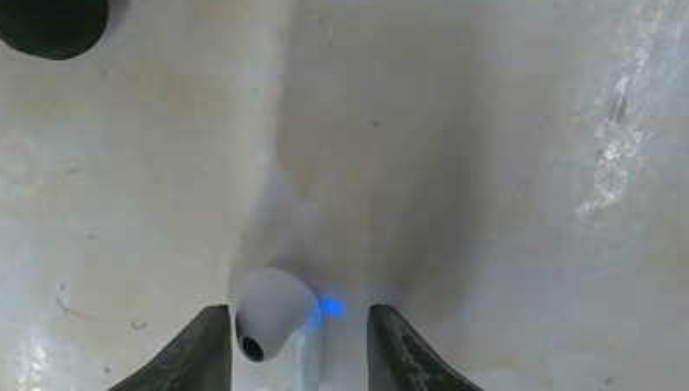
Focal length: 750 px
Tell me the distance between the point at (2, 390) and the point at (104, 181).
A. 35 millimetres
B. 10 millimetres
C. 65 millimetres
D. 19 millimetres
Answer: C
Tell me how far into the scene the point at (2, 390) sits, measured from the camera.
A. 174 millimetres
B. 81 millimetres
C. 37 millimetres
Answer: A
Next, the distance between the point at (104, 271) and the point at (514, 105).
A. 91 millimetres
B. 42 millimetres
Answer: A
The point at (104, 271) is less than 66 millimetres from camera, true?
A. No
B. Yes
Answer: A
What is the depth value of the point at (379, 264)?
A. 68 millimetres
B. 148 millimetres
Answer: B
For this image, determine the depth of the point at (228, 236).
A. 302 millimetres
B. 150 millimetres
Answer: B
